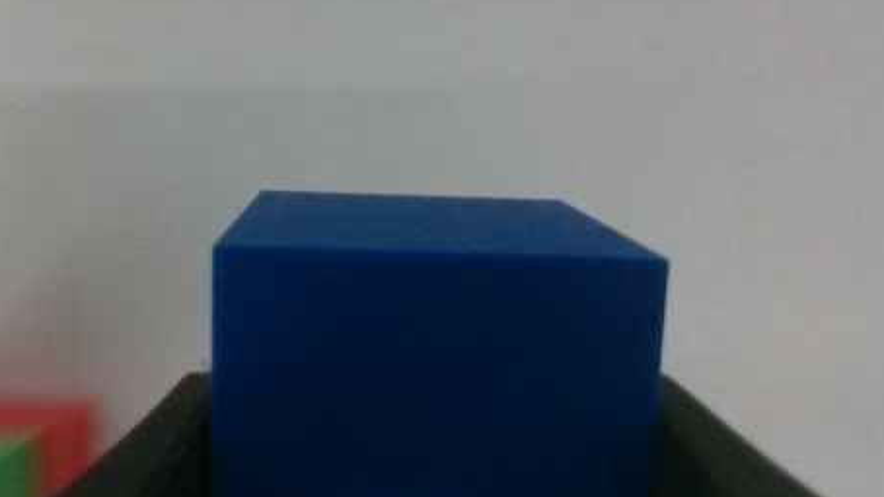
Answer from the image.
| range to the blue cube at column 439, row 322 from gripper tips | 2.6 centimetres |
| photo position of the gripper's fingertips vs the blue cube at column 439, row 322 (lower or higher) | lower |
